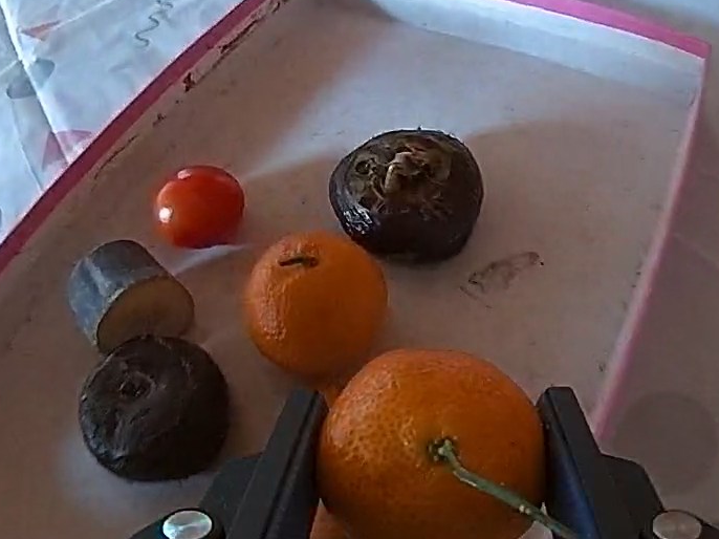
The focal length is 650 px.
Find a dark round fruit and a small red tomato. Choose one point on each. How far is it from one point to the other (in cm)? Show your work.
Dark round fruit: pixel (405, 193), depth ≈ 19.0 cm
Small red tomato: pixel (201, 202), depth ≈ 19.6 cm
Difference across the image ≈ 6.5 cm
Depth difference = 19.6 − 19.0 = 0.6 cm
Straight-line distance = √(difference across the image² + depth difference²) = √(6.5² + 0.6²) = 6.5 cm
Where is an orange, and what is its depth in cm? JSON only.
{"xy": [388, 491], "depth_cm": 9.1}
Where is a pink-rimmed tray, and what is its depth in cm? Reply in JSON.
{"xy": [574, 103], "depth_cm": 24.4}
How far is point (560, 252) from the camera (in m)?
0.203
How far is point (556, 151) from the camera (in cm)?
23.0
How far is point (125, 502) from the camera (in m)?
0.158
